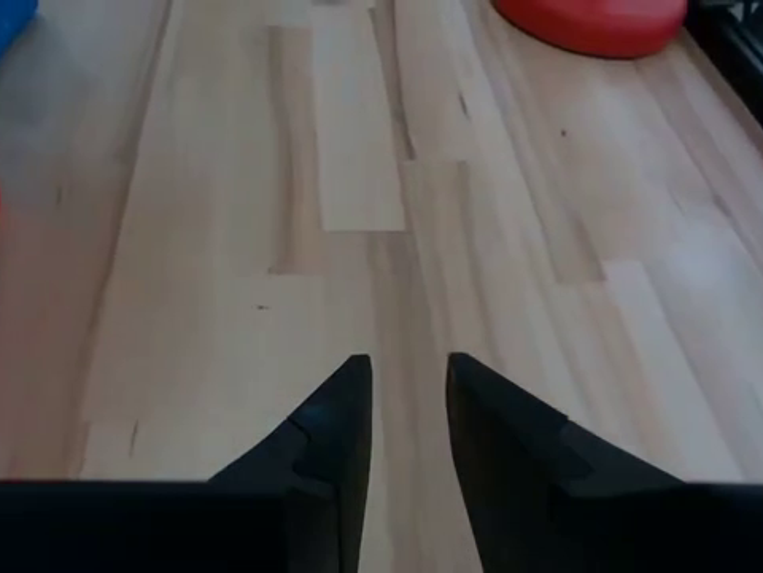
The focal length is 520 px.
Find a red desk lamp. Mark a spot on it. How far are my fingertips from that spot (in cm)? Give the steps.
Where the fingertips would meet: at (411, 377), depth ≈ 10.9 cm
Red desk lamp: at (606, 29), depth ≈ 34.8 cm
Forward = object depth - fingertip depth = 34.8 - 10.9 = 23.9 cm
Right of the fingertips ≈ 15.6 cm
Down from the fingertips ≈ -19.6 cm
Distance = √(forward² + right² + down²) = √(23.9² + 15.6² + (-19.6)²) = 34.6 cm
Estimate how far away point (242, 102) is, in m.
0.294
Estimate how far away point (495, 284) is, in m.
0.242
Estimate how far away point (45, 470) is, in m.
0.177
